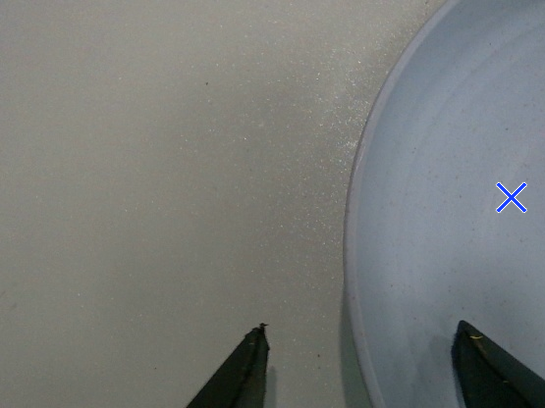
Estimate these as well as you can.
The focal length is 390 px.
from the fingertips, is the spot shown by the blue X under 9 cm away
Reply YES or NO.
YES.
